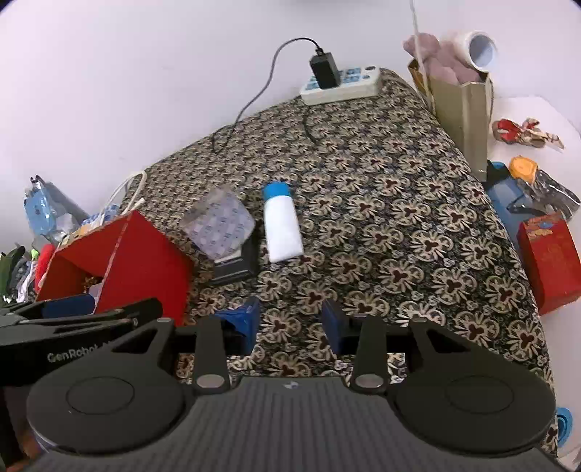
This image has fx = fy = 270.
| viewer distance to the spot at pixel column 259, row 245 | 13.7 in |
| viewer distance to the white bottle located at column 281, row 227 | 12.9 in |
| viewer distance to the spot at pixel column 376, row 68 | 17.7 in |
| viewer distance to the spot at pixel column 295, row 210 | 14.1 in |
